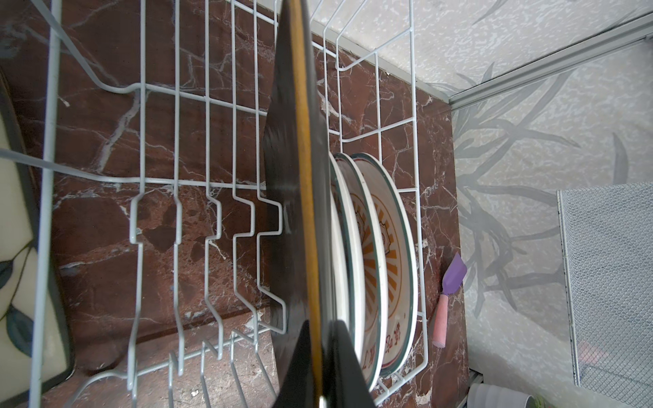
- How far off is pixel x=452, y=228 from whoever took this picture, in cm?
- 59.0 centimeters
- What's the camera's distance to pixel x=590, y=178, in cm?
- 47.8 centimeters
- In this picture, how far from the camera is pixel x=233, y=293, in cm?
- 25.5 centimeters
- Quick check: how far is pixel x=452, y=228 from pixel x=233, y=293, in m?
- 0.546 meters
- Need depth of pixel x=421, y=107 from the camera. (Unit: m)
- 0.529 meters
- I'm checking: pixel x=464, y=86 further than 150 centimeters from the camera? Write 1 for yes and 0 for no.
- 0
